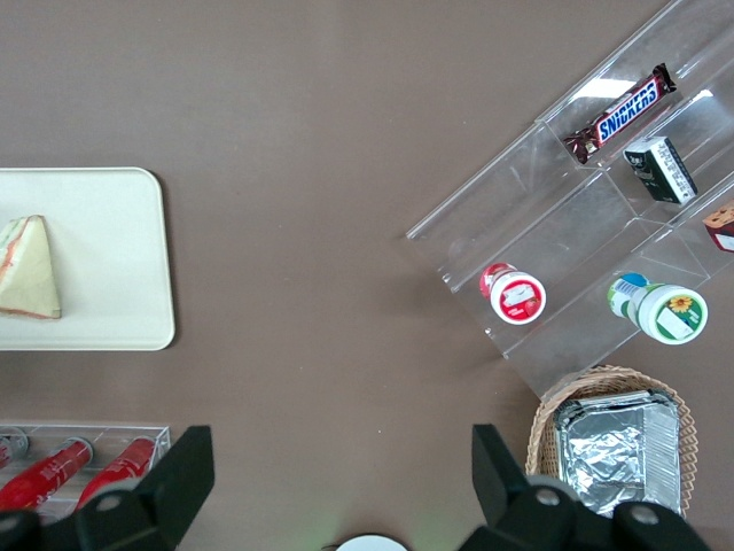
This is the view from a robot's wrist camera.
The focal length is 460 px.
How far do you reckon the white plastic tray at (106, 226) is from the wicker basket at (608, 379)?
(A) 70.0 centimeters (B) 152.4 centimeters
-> (A)
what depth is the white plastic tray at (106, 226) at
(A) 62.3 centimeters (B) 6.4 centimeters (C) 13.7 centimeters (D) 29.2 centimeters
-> (A)
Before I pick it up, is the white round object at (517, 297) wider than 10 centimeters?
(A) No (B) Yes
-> (A)
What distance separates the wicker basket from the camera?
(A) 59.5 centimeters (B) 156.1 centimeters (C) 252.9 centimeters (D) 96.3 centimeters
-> (A)
